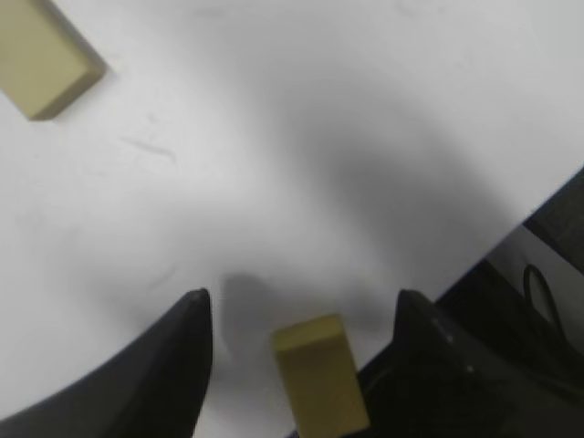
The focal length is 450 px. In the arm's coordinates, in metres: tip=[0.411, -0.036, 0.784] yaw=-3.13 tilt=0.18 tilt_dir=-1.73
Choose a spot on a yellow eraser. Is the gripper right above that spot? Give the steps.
Yellow eraser: at (313, 351)
Spot straight below the gripper: (297, 292)
Offset right in the picture ≈ 0.005 m
Offset up in the picture ≈ -0.014 m
Picture right, in the arm's axes = (cos(yaw), sin(yaw)) = (cos(-3.13), sin(-3.13)) = (-1.000, -0.012)
Picture up, in the arm's axes = (-sin(yaw), cos(yaw)) = (0.012, -1.000)
Move = offset right × picture right + offset up × picture up = 0.005 × (-1.000, -0.012) + (-0.014) × (0.012, -1.000) = (-0.005, 0.014) m
Goal = tip + move = (0.411, -0.036) + (-0.005, 0.014) = (0.406, -0.022) m
Length of the move = √((-0.005)² + 0.014²) = 0.015 m
Lined up (within 0.02 m)? 0.015 < 0.02, so yes
